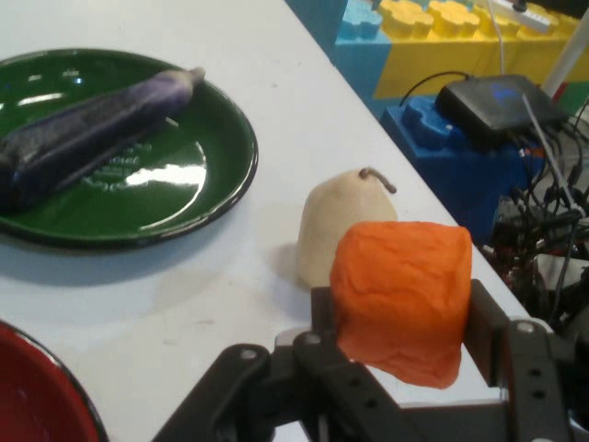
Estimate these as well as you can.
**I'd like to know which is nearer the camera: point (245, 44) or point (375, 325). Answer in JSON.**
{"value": "point (375, 325)"}

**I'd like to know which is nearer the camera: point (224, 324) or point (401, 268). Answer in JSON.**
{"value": "point (401, 268)"}

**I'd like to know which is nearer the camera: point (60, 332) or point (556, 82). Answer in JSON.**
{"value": "point (60, 332)"}

